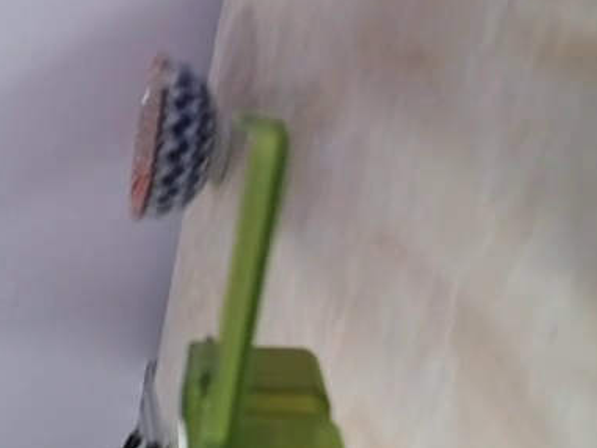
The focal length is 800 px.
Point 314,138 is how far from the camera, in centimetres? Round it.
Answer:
37
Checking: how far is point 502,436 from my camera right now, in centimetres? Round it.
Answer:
20
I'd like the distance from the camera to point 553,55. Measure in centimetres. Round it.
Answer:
20
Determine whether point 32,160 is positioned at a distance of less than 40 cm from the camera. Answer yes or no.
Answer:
No
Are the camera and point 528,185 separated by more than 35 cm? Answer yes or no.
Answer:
No
